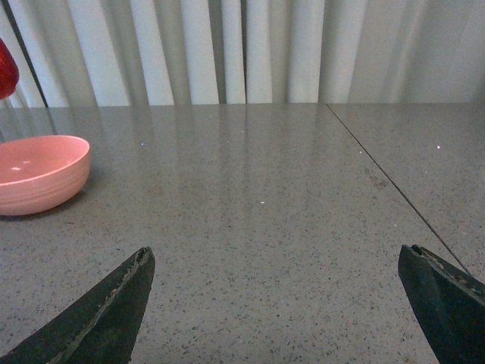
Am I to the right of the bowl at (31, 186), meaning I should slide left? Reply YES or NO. YES
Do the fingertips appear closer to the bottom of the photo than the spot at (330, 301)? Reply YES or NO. NO
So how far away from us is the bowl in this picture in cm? 29.0 cm
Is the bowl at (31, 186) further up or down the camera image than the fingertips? up
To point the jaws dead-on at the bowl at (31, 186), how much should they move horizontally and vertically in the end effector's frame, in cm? left 21.4 cm / down 7.6 cm
